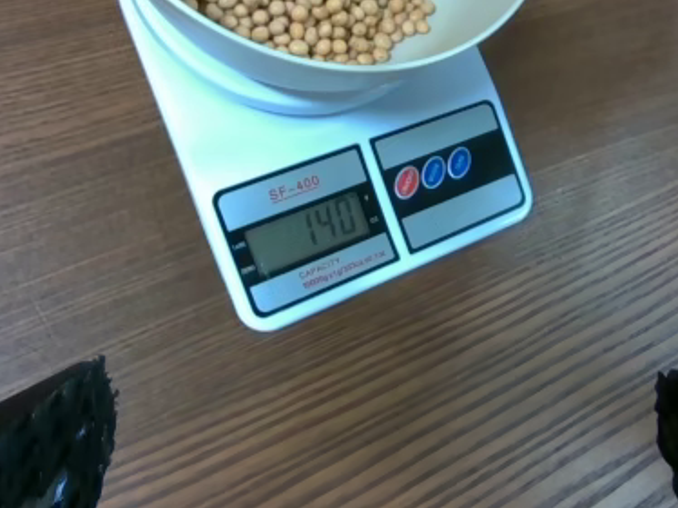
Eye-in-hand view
Give me the side offset to the white kitchen scale located at (348, 185), measured from the fingertips. Report lengths in inches. Roughly is fine. Don't use digits.
one inch to the left

distance gripper fingertips→the display located at (309, 233)? Report lengths in inches. Roughly is fine. Don't use digits.
six inches

